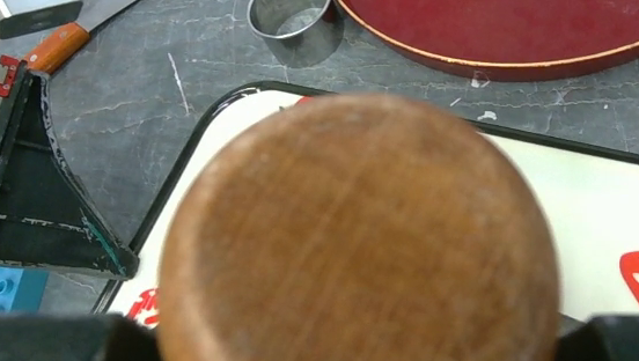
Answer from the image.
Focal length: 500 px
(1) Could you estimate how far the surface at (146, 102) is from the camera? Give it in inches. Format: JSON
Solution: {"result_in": 15.3}
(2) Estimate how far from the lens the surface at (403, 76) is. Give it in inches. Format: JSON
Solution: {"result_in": 12.4}
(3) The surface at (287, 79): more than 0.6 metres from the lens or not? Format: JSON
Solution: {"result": false}
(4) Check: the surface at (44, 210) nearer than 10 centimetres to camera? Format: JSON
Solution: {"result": false}
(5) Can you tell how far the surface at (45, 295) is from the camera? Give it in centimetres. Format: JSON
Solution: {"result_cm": 34.3}
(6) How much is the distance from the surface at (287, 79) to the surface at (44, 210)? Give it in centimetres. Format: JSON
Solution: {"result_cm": 16.5}
